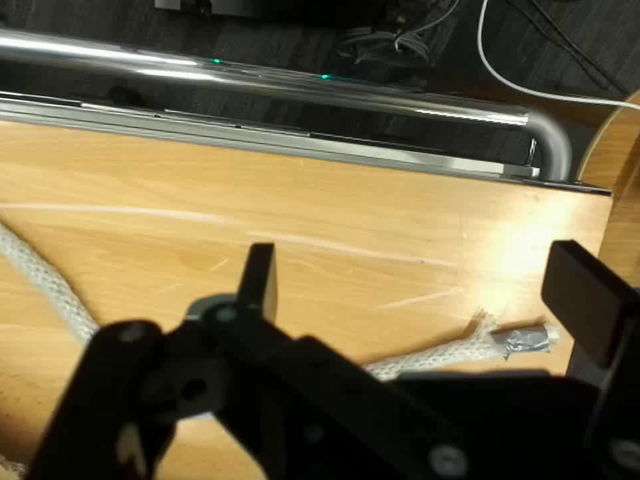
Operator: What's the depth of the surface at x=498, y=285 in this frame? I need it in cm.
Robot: 41.4 cm
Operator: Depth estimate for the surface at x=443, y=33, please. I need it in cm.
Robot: 114.2 cm
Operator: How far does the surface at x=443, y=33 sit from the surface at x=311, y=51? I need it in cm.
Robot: 31.3 cm
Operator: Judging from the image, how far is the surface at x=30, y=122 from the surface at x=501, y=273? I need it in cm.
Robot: 38.6 cm
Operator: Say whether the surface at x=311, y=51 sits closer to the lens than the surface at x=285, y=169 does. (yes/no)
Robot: no
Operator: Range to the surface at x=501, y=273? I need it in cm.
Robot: 41.2 cm
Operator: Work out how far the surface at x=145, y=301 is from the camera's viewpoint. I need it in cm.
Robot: 40.6 cm
